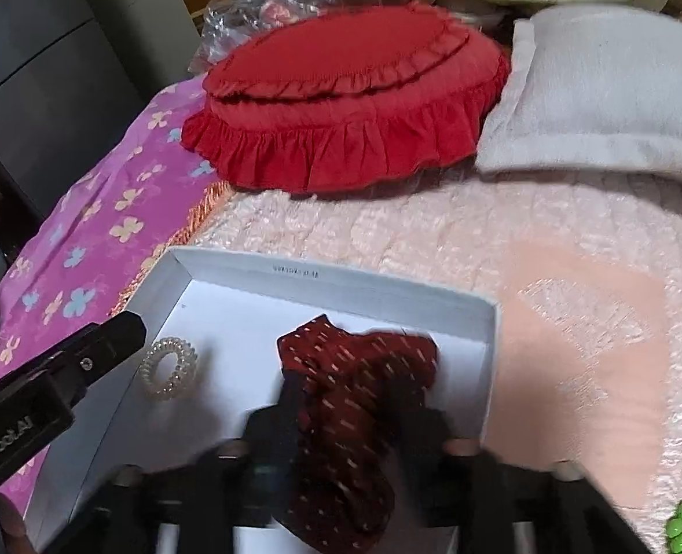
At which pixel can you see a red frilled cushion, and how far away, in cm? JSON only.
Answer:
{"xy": [341, 100], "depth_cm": 22.9}

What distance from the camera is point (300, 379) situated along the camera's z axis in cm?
11.1

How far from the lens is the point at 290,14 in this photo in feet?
1.933

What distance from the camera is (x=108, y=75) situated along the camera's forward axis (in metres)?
0.906

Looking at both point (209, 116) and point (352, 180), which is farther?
point (209, 116)

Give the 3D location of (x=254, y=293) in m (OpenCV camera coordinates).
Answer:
(-0.053, 0.010, 0.216)

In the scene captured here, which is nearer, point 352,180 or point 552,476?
point 552,476

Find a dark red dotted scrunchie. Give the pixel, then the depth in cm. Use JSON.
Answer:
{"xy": [359, 418], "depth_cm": 10.3}

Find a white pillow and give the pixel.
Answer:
(642,112)

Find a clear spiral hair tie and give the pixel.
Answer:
[171,366]

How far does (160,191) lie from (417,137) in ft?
0.945

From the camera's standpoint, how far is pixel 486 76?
22.4cm

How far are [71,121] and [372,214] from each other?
1.183 meters

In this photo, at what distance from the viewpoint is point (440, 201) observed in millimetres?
228

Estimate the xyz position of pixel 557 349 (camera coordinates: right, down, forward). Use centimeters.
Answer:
(10.7, 3.5, 15.0)

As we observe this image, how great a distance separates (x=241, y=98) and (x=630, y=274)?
31.7cm

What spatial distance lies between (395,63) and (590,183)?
0.540 feet

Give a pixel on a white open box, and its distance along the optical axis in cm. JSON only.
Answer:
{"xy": [336, 279], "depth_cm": 17.8}

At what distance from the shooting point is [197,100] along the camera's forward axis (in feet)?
1.593

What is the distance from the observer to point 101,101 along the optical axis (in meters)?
0.918

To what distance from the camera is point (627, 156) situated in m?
0.166

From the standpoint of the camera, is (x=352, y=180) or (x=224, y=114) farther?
(x=224, y=114)
